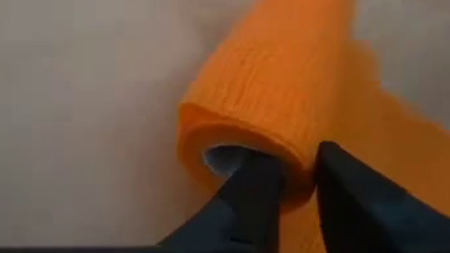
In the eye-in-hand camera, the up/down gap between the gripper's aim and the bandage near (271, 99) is 0.017 metres up.
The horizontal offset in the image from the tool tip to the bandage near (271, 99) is 0.007 metres left.
